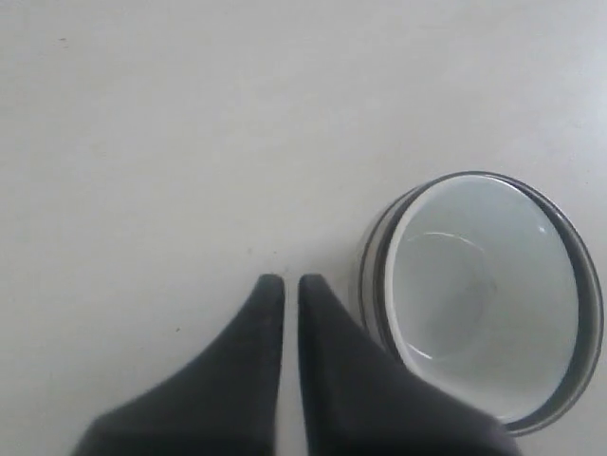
Seen from the camera, of the spot at (489, 370) and the spot at (592, 165) the further one is the spot at (592, 165).
From the viewpoint of this photo, the spot at (381, 385) is 7.0 cm away.
Of the spot at (233, 359) and the spot at (139, 60), the camera is closer to the spot at (233, 359).
Between the spot at (18, 280) and the spot at (542, 104), the one more in the foreground is the spot at (18, 280).
In the real scene, the spot at (139, 60) and the spot at (18, 280) are separated by 15.9 cm, point to point.
The estimated distance from the spot at (233, 359) to the spot at (542, 104) is 38.9 cm.
